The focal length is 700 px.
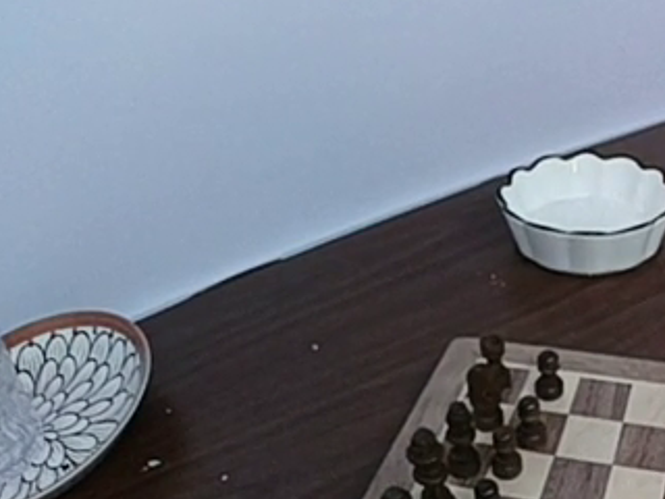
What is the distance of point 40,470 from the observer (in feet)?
1.393

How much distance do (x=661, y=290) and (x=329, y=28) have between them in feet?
1.124

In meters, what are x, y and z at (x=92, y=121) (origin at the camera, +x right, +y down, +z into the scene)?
(-0.191, -0.103, 0.532)

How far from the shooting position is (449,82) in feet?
2.101

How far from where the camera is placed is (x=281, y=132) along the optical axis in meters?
0.598

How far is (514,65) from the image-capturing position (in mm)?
657

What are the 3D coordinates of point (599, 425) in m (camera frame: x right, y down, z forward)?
(0.137, 0.090, 0.334)

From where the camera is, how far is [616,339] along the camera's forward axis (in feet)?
1.395

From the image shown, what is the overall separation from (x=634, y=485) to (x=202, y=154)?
423mm

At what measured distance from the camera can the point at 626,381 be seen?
0.354m

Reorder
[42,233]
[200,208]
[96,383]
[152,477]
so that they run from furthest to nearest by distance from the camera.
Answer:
[200,208] > [42,233] > [96,383] > [152,477]

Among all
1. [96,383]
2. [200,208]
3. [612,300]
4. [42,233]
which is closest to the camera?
[612,300]

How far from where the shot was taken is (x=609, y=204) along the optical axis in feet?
1.810

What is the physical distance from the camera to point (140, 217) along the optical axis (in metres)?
0.575

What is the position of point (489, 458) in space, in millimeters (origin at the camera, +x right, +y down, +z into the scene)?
(78, 105, 334)

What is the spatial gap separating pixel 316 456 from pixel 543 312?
0.616 feet

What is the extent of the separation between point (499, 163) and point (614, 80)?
168 millimetres

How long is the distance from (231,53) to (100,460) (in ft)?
1.072

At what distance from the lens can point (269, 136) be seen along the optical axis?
594 mm

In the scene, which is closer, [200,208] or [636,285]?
[636,285]

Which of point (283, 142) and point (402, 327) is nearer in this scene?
point (402, 327)

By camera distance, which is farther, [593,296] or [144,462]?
[593,296]

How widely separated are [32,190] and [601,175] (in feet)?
1.532
